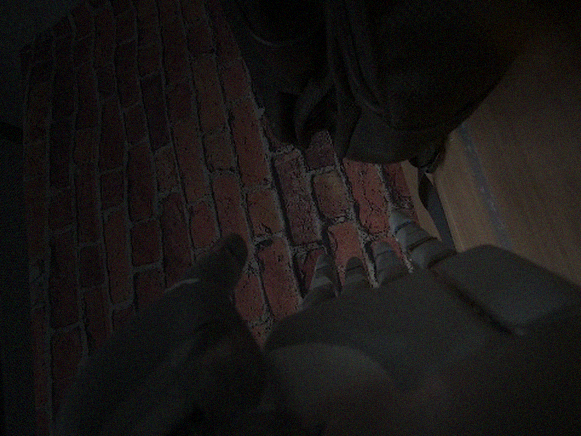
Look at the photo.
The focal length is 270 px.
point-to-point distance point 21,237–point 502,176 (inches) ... 68
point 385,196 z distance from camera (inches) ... 19
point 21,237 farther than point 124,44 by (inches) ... 20
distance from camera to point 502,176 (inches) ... 7
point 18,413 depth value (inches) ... 42
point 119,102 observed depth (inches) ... 29
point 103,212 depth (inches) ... 26
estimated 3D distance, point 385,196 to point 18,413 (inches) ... 58
